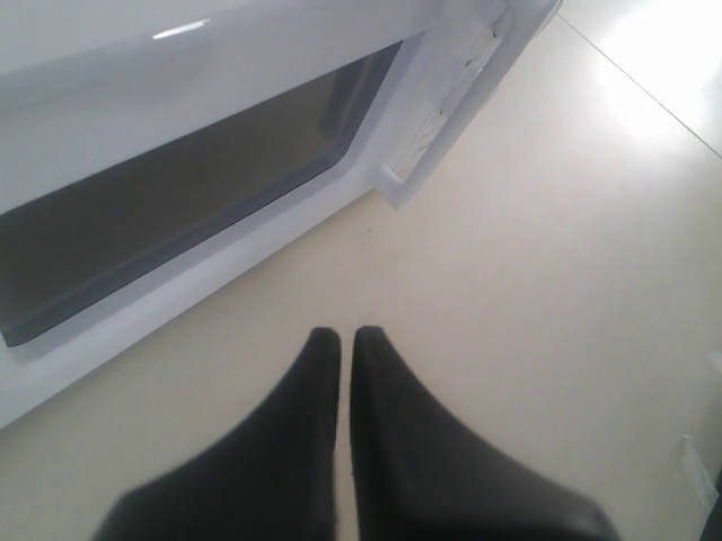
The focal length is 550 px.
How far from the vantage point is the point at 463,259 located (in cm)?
45.4

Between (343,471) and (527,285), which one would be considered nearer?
(343,471)

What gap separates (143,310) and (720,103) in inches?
28.97

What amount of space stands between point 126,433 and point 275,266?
0.472 feet

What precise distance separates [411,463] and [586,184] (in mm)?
539

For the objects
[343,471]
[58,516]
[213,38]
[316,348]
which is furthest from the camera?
[343,471]

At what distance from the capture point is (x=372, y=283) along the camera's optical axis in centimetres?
41.7

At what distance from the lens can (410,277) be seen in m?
0.429

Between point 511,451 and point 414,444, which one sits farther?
point 511,451

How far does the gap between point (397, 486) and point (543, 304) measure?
41.7cm

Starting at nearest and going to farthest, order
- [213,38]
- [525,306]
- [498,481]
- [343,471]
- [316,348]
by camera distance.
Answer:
[498,481] → [316,348] → [213,38] → [343,471] → [525,306]

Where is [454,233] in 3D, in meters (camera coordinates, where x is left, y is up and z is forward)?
(-0.080, 0.010, 0.467)

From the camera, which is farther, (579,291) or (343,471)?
(579,291)

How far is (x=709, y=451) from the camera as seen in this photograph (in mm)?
426

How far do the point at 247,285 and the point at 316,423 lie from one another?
316 mm

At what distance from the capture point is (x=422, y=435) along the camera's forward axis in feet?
0.246

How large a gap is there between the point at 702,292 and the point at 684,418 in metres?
0.138

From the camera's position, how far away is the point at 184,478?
0.206 ft

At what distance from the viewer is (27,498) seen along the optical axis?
11.38 inches

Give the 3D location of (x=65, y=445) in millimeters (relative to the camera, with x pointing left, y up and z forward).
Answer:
(160, -109, 306)

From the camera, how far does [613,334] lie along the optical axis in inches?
18.02

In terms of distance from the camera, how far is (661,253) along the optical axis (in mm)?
530

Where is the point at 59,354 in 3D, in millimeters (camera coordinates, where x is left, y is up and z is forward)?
(147, -54, 275)
